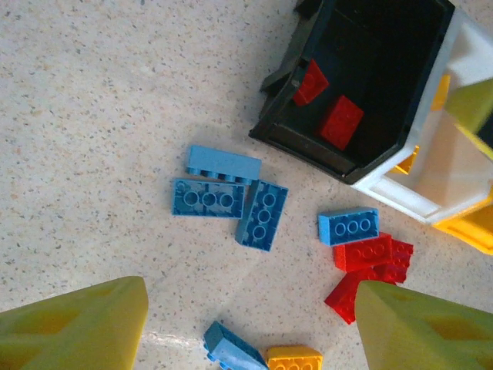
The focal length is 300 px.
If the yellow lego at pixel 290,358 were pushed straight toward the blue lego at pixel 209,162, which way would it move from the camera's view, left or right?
left
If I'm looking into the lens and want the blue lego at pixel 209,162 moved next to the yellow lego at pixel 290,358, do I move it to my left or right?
left
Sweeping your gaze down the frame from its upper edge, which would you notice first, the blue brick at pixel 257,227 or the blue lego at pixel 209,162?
the blue lego
